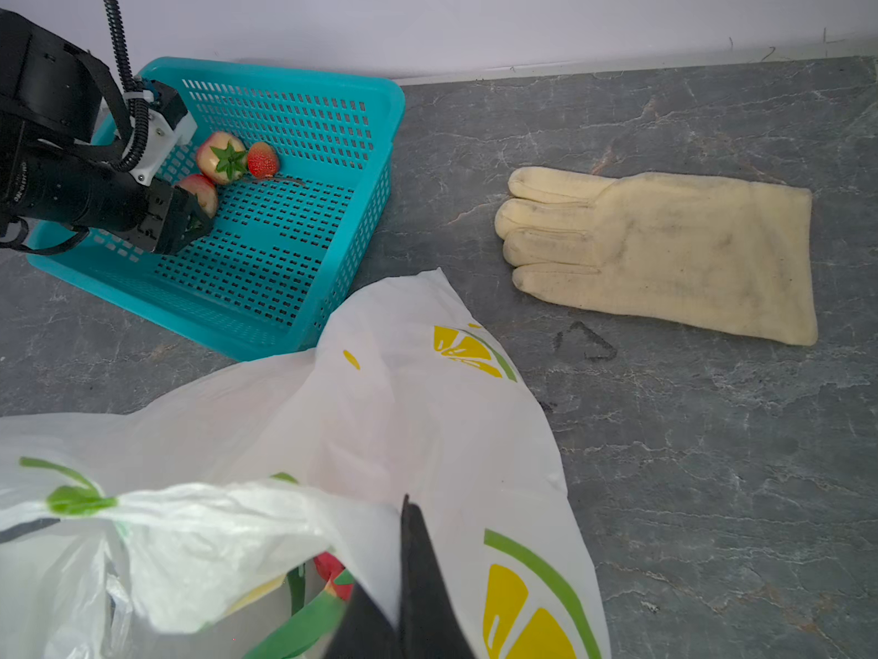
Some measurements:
Am I right that the beige glove is wider than 0.19m?
A. No
B. Yes
A.

Estimate how far from the lens the beige glove is.
A. 0.19m
B. 0.92m
C. 0.55m
D. 0.32m
D.

What depth does the camera see the teal basket at?
A. 0.35m
B. 0.25m
A.

